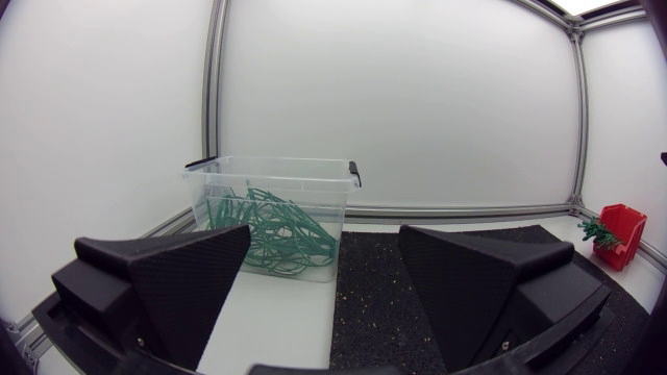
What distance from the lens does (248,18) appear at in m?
0.573

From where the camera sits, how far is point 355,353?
199 mm

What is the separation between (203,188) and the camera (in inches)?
13.05

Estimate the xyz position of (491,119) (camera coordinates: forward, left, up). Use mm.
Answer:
(562, -497, 150)

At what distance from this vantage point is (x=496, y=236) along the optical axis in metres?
0.445

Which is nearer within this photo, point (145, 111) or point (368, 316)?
point (368, 316)

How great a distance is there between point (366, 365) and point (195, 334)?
21.3 cm

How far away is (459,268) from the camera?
0.199 ft

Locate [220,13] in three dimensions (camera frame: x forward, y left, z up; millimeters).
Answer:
(540, 307, 467)

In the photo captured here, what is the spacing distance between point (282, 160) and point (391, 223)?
1.055 ft

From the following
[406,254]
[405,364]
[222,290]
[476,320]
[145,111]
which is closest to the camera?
[476,320]

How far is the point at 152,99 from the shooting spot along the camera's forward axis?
386mm

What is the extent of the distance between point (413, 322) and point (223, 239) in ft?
0.910

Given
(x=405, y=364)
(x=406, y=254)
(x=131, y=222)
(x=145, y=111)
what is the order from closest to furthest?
(x=406, y=254) → (x=405, y=364) → (x=131, y=222) → (x=145, y=111)

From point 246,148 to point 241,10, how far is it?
431mm

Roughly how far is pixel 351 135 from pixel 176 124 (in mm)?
446

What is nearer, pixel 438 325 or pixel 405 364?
pixel 438 325

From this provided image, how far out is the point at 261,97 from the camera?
2.020 ft

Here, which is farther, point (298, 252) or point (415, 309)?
point (298, 252)

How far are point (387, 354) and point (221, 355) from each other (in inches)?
7.28

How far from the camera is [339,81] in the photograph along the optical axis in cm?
59.0

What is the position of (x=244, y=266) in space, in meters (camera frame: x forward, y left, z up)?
(0.359, 0.133, -0.162)

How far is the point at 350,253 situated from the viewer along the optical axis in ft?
1.387
